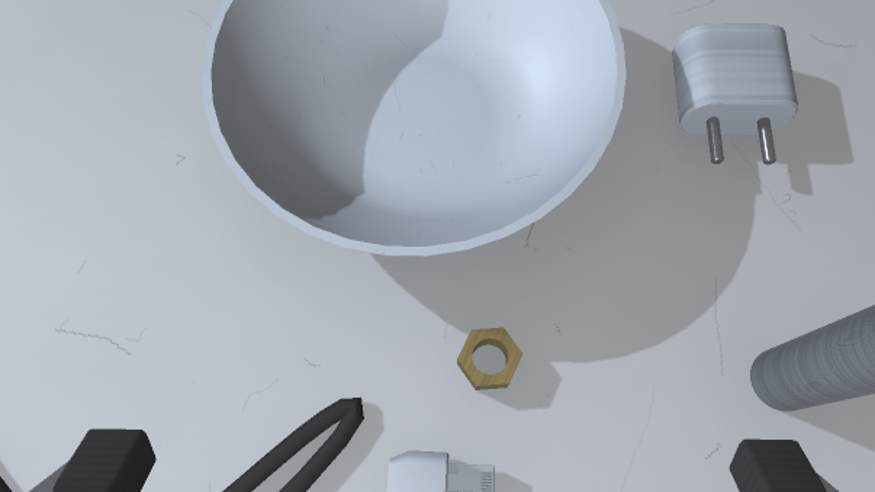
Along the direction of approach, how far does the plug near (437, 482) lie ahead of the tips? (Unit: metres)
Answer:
0.058
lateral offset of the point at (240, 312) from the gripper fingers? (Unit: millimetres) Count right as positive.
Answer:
-75
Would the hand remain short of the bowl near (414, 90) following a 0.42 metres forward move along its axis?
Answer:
no
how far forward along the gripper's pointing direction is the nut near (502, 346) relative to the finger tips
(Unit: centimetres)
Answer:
9.6
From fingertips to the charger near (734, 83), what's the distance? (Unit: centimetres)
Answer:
19.2
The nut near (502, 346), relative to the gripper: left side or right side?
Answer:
right
